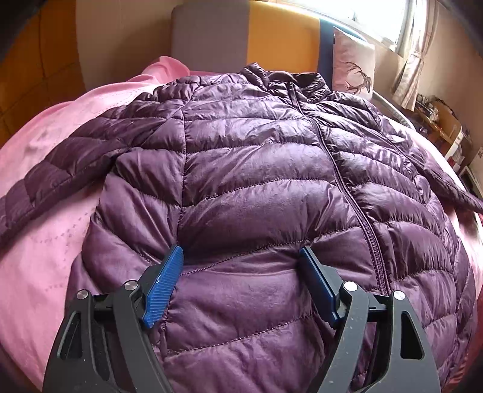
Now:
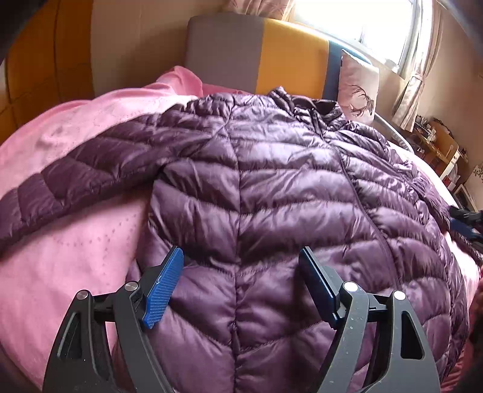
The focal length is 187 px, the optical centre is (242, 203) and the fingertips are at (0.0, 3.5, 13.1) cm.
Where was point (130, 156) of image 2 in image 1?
[86, 152]
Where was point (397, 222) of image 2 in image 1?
[389, 200]
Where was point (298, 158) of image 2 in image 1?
[261, 132]
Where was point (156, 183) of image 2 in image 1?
[107, 177]
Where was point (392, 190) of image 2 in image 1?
[385, 163]
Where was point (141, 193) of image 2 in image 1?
[98, 186]
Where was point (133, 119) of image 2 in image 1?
[101, 114]
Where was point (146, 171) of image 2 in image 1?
[97, 165]
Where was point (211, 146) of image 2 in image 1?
[162, 130]
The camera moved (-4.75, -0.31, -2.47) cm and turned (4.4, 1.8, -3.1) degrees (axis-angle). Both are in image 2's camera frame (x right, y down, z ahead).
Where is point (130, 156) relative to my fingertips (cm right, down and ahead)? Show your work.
In image 1: (86, 152)
Lens distortion: too large to triangulate
Estimated depth ≈ 16.2 cm
Right of the camera ≈ -11.4 cm
Down from the camera ≈ -4.8 cm
Offset = (right, down, depth) - fingertips = (-11.4, -4.8, 16.2) - (0.0, 3.5, 13.1) = (-11.4, -8.3, 3.1) cm
Between the fingers? no
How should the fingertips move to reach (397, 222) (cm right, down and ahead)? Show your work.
In image 1: (389, 200)
Lens distortion: too large to triangulate
Estimated depth ≈ 15.3 cm
Right of the camera ≈ 17.3 cm
Down from the camera ≈ 2.1 cm
Offset = (right, down, depth) - fingertips = (17.3, 2.1, 15.3) - (0.0, 3.5, 13.1) = (17.3, -1.4, 2.2) cm
Between the fingers? no
